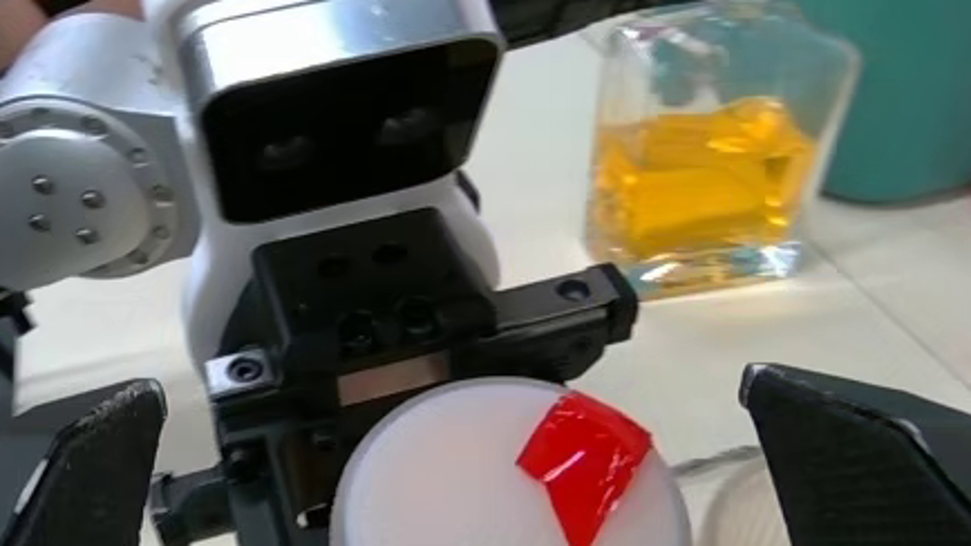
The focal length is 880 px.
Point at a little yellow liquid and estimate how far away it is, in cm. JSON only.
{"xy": [696, 193], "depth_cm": 39.9}
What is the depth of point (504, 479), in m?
0.095
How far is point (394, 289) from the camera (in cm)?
14.6
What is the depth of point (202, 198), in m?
0.137
